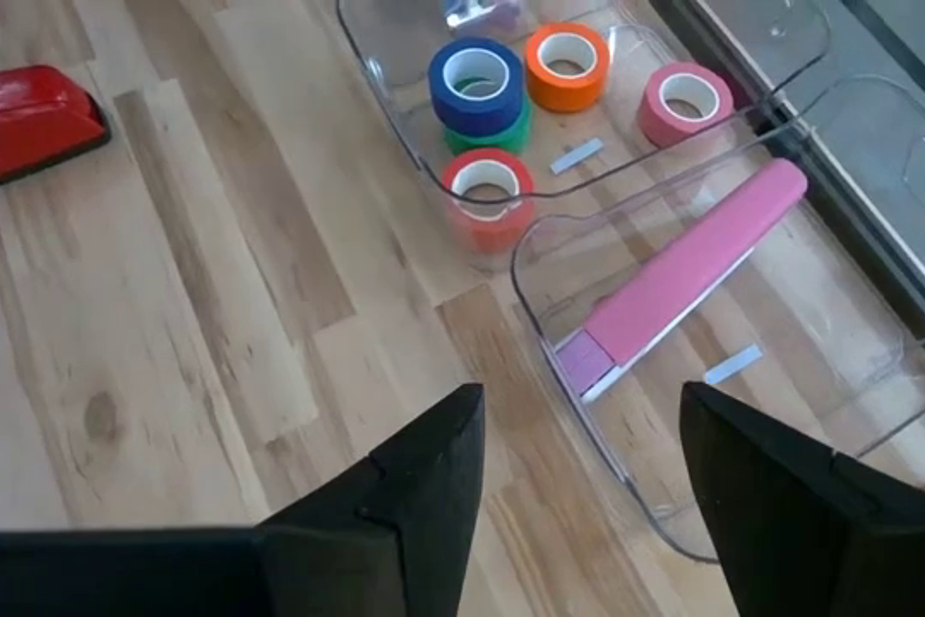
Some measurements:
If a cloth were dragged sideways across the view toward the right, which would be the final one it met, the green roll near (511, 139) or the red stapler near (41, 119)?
the green roll
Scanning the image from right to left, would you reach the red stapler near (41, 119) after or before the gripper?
after
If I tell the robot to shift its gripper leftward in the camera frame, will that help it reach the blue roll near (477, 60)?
yes
